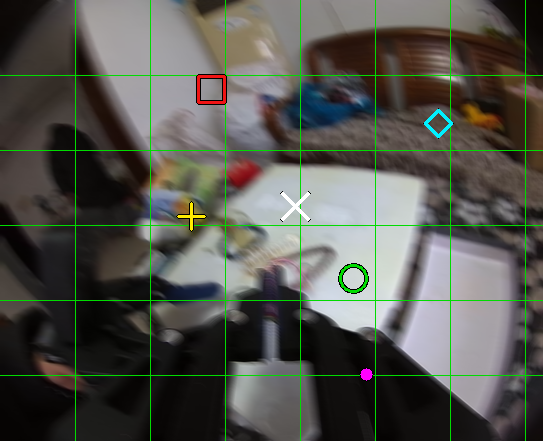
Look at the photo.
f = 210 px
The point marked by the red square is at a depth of 126.6 cm.
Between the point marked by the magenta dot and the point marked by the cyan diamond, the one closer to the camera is the point marked by the magenta dot.
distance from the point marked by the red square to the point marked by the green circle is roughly 159.5 cm
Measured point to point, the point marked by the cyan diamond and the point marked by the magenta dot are 115.3 cm apart.
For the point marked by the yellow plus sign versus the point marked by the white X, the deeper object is the point marked by the yellow plus sign.
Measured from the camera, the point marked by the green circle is 18.1 cm away.
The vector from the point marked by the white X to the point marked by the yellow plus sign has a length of 28.0 cm.
